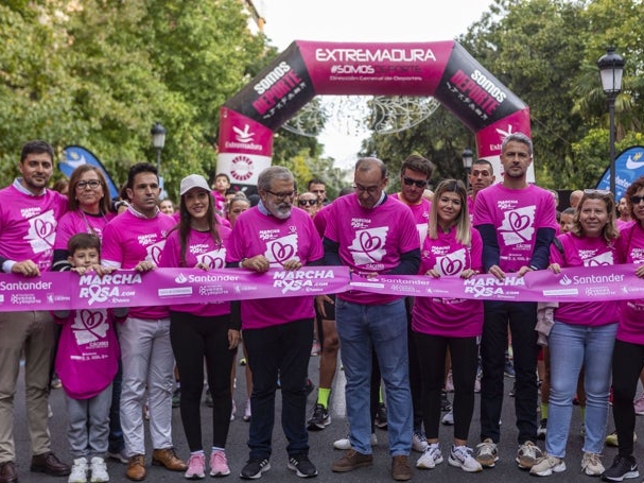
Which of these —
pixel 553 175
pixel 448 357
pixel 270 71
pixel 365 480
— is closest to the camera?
pixel 365 480

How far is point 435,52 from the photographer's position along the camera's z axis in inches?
637

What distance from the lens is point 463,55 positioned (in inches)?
643

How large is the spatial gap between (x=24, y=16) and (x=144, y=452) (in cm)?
1696

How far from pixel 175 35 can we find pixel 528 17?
17113mm

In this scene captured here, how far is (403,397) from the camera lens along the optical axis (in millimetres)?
5925

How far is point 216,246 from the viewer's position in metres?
6.04

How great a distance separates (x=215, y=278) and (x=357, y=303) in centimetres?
101

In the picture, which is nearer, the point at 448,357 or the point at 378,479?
the point at 378,479

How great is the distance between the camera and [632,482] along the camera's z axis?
220 inches

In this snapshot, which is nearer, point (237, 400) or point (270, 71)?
point (237, 400)

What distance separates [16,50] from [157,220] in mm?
14150

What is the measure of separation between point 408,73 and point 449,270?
35.3 ft

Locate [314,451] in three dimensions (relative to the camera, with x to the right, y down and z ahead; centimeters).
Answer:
(-6, 164, 652)

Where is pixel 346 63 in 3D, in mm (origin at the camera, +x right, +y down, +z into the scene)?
(477, -3487, 16328)

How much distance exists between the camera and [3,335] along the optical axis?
19.1 feet

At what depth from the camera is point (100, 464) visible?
5.72 metres

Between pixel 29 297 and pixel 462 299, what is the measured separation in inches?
119

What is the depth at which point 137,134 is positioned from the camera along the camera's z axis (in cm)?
2491

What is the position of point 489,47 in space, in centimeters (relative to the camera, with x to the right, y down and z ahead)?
(810, -938, 4034)

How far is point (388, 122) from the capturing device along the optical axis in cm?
1781

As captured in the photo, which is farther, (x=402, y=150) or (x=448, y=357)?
(x=402, y=150)

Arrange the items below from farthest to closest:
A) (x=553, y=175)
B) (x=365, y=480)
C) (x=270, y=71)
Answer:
(x=553, y=175) > (x=270, y=71) > (x=365, y=480)
